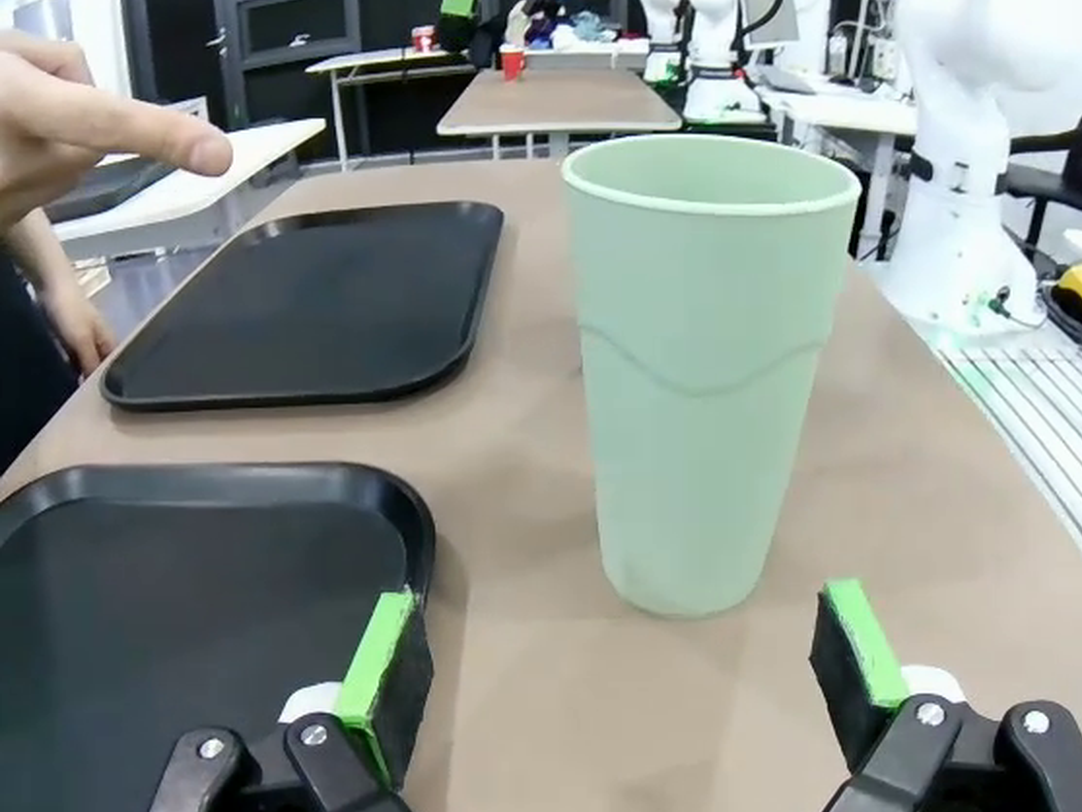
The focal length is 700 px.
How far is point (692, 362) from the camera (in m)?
0.191
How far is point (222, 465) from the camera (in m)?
0.312
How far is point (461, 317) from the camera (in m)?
0.467
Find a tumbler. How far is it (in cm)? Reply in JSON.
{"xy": [708, 370], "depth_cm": 19.2}
